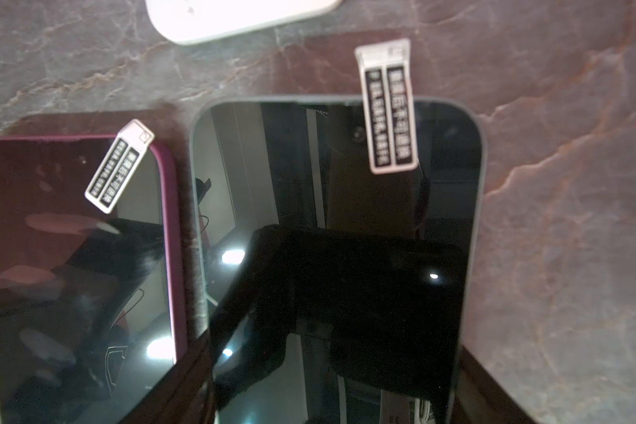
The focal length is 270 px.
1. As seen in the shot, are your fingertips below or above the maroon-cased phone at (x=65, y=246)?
below
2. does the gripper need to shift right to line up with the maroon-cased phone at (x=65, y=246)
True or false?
false
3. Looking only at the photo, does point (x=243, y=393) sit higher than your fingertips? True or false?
false
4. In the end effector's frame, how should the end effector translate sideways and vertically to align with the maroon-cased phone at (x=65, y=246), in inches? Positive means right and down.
[-3.5, -1.2]
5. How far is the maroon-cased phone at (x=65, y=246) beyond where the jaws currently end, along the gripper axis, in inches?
0.5
